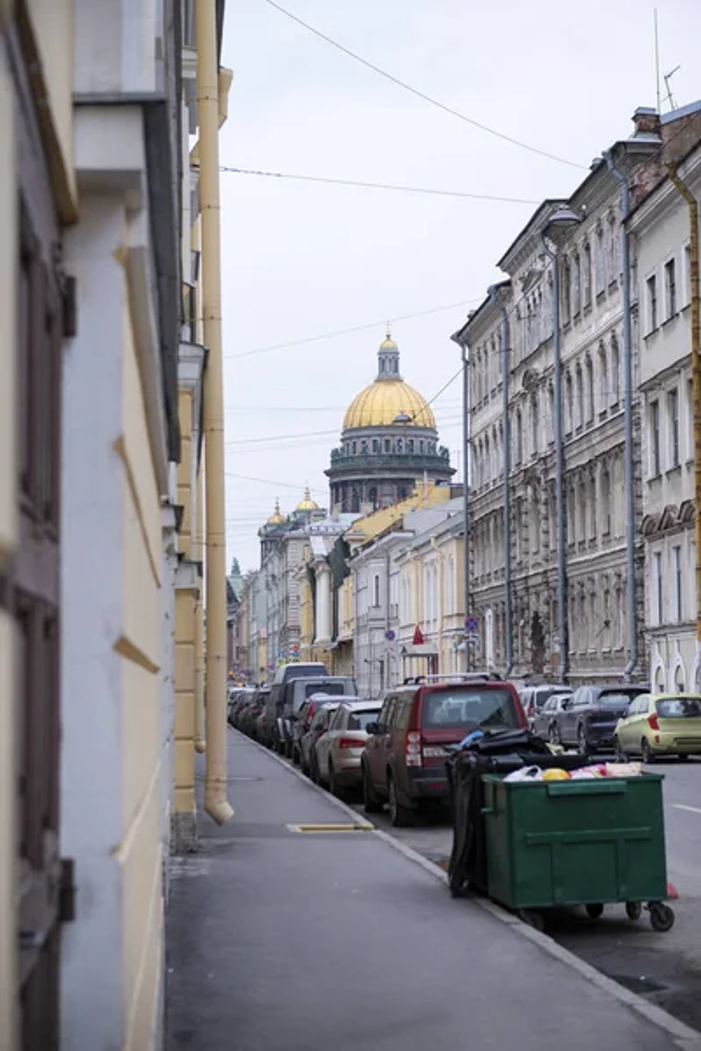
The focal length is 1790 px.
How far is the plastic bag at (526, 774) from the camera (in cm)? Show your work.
Edges: (504, 778), (542, 773)
Actual span: about 26.7 cm
Span in pixels = sqrt((542 - 504)^2 + (778 - 773)^2) = 38 px
Distance from the camera = focal length * actual span / span in pixels = 1790 * 26.7 / 38 = 1257.7 cm
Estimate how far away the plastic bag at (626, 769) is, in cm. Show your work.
Edges: (607, 770), (643, 769)
Actual span: about 25.1 cm
Span in pixels = sqrt((643 - 607)^2 + (770 - 769)^2) = 36 px
Distance from the camera = focal length * actual span / span in pixels = 1790 * 25.1 / 36 = 1248.0 cm
